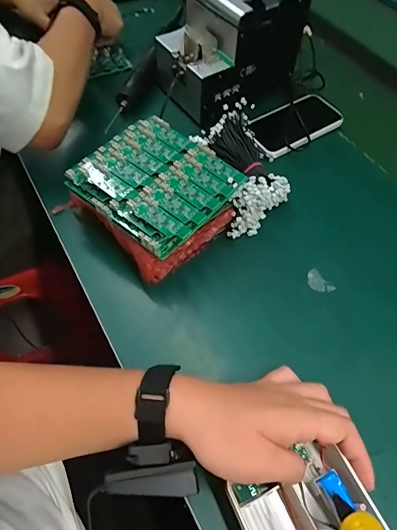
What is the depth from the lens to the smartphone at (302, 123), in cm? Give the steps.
Edges: (256, 144), (334, 107)
Physical size across the line of sight ≈ 13.0 cm
Apparent size = √((334 − 256)² + (144 − 107)²) = 86 px
Focal length ≈ 380 px
Depth = focal length × physical size / apparent size = 380 × 13.0 / 86 = 57.4 cm
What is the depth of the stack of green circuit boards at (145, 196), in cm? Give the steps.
Edges: (105, 142), (208, 222)
Physical size across the line of sight ≈ 14.4 cm
Apparent size = √((208 − 105)² + (222 − 142)²) = 130 px
Depth = focal length × physical size / apparent size = 380 × 14.4 / 130 = 42.1 cm
